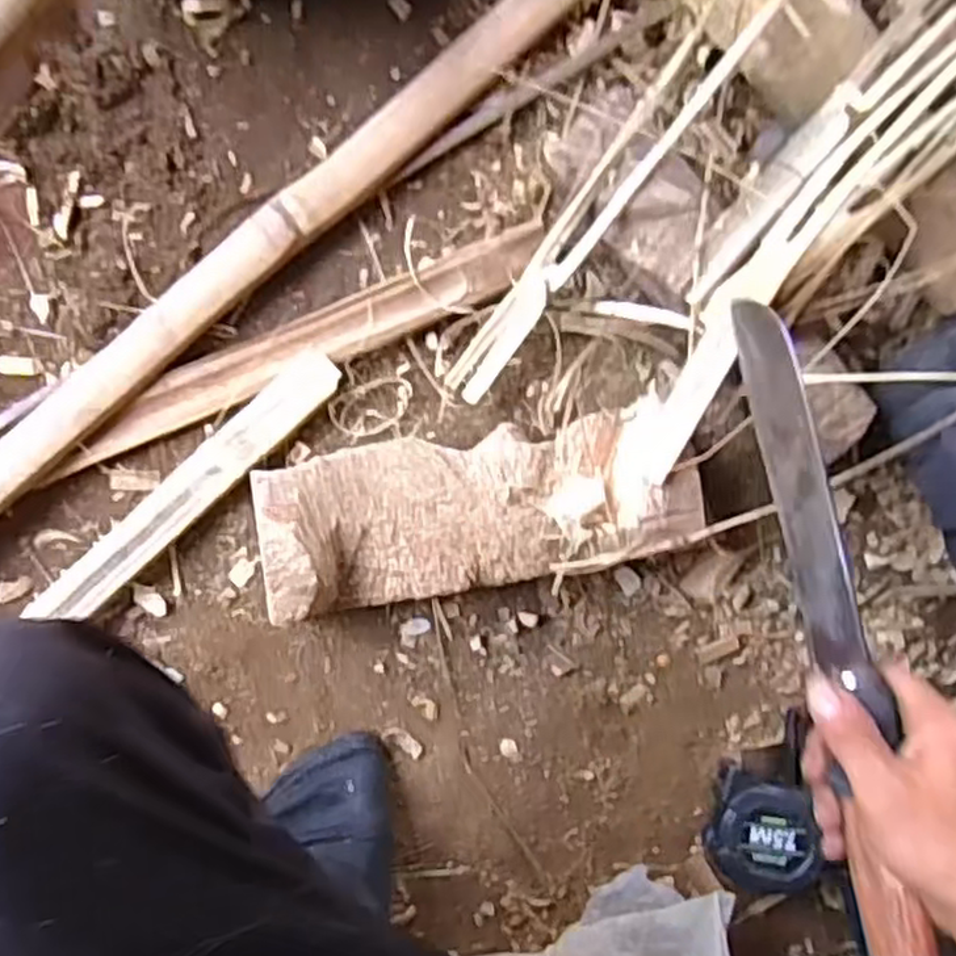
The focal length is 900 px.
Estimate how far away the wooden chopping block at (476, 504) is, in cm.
60.4
